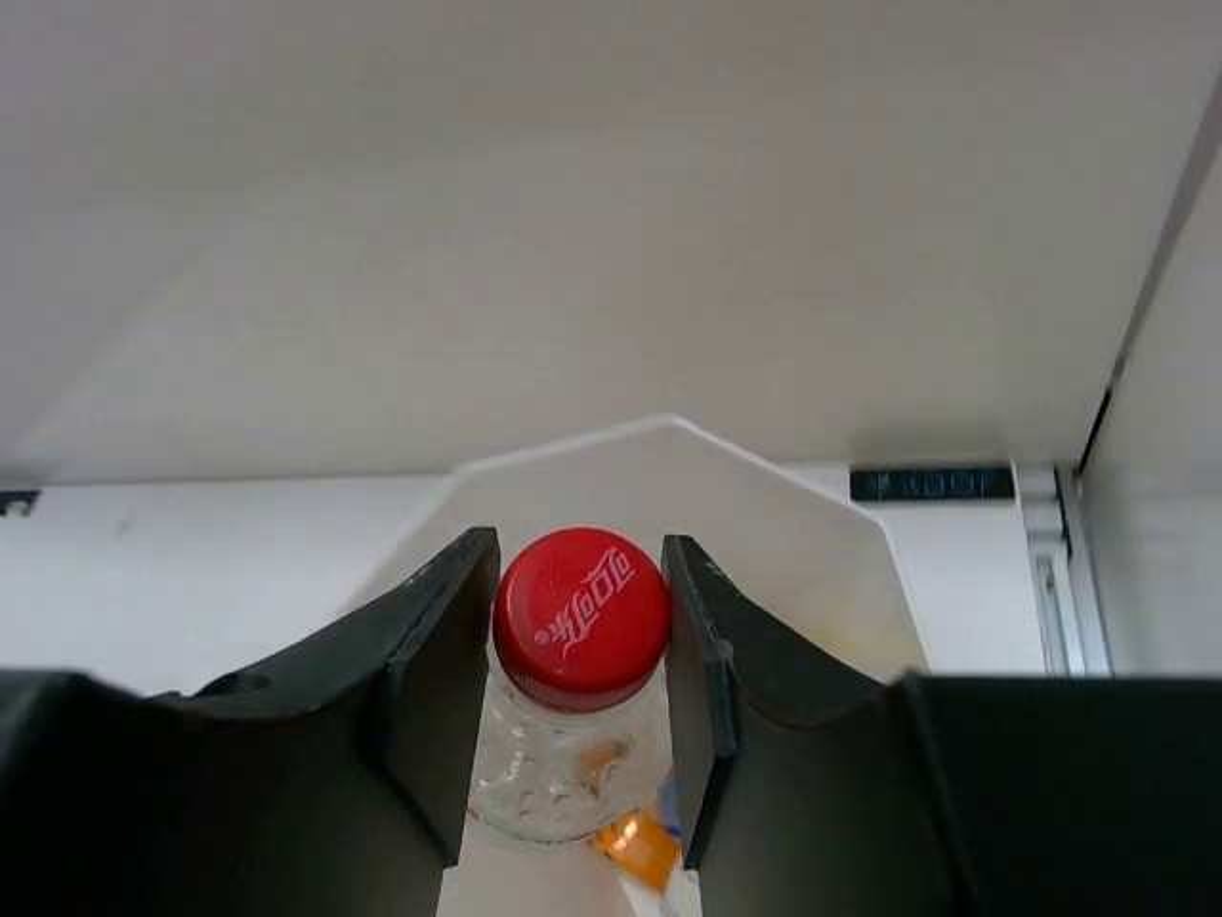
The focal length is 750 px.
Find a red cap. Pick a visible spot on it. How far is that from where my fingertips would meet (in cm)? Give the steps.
Where the fingertips would meet: at (579, 553), depth ≈ 14.9 cm
Red cap: at (583, 606), depth ≈ 12.0 cm
Ahead = object depth − fingertip depth = 12.0 − 14.9 = -2.9 cm
Right of the fingertips ≈ 0.2 cm
Down from the fingertips ≈ 0.5 cm
Straight-line distance = √(ahead² + right² + down²) = √((-2.9)² + 0.2² + 0.5²) = 2.9 cm
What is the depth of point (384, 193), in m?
0.418
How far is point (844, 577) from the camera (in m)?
0.286
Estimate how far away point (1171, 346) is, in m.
0.392
